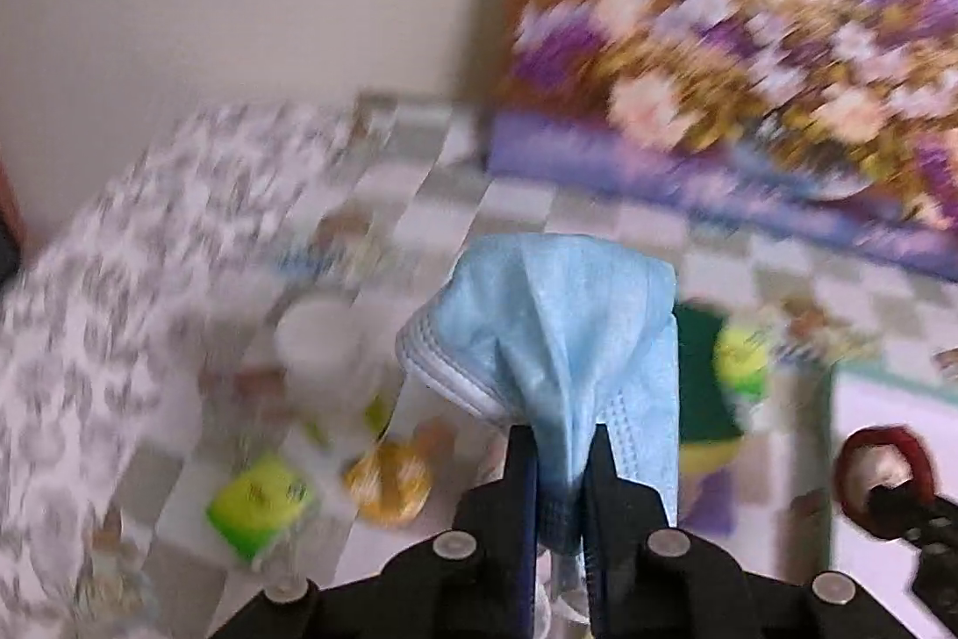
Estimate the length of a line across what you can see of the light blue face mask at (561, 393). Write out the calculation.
Actual span ≈ 5.9 cm
Edge pixels: (439, 396), (678, 392)
Span in pixels = √((678 - 439)² + (396 - 392)²) = 239 px
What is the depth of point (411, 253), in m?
0.463
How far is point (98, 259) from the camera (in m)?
0.418
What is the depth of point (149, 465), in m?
0.294
